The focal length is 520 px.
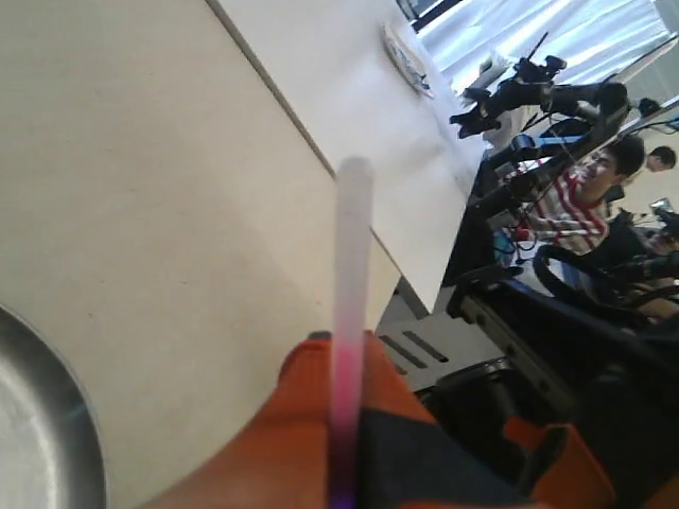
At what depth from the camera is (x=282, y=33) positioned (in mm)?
877

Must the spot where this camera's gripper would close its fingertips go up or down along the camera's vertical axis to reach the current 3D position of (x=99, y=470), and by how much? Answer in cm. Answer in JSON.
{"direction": "down", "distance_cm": 10.4}

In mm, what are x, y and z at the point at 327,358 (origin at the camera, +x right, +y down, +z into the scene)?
(-2, 25, 101)

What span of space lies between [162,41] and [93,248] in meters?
0.31

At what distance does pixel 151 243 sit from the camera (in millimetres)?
419

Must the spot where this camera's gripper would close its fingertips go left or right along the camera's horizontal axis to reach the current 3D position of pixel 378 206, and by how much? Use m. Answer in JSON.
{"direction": "right", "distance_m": 0.063}

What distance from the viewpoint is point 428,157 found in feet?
4.13

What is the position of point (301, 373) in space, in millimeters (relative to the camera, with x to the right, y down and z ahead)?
(-7, 26, 95)

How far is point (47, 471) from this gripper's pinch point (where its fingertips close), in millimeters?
241

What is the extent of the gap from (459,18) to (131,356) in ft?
10.82

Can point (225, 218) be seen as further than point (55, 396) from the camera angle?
Yes

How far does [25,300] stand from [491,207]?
3.701ft

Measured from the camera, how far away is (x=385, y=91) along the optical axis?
124.8cm

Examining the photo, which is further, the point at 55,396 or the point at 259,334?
the point at 259,334

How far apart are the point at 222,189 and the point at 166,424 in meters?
0.25

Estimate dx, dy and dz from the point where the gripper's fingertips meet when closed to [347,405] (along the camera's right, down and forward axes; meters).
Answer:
(0.000, -0.003, -0.033)

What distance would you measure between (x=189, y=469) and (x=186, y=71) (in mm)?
426

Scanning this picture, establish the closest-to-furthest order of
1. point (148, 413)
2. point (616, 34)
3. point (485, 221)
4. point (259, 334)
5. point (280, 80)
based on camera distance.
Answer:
point (148, 413) → point (259, 334) → point (280, 80) → point (485, 221) → point (616, 34)

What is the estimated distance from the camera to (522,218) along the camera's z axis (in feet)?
4.29

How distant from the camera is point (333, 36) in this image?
111.7 centimetres

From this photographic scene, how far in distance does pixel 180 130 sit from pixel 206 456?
31.2 centimetres

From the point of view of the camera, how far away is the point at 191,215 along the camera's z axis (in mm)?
475

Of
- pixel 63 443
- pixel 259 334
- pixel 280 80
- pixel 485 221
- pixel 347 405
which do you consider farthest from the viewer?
pixel 485 221

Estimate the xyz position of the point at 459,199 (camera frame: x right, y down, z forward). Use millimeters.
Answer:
(304, -77, 1306)

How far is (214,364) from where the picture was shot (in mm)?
408

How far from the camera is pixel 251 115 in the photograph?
0.67 metres

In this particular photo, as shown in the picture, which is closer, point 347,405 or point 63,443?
point 347,405
